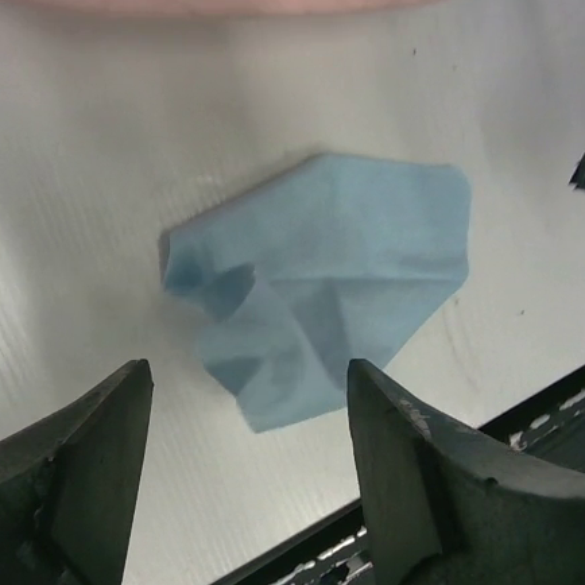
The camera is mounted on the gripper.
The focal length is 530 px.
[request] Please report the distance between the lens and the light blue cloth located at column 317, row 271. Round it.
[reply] roughly 21 centimeters
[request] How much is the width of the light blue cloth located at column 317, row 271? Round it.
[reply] roughly 9 centimeters
